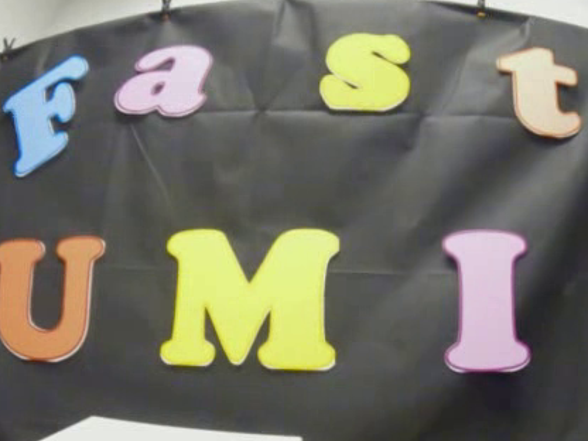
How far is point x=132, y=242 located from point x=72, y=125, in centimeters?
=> 39.8 centimeters.
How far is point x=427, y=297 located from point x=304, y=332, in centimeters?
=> 25.0 centimeters.
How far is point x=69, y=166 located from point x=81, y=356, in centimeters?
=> 49.5 centimeters.
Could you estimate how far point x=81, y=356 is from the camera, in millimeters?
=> 867 millimeters.
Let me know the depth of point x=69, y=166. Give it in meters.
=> 0.992 meters.
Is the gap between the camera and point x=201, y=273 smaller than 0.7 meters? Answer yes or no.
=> No.
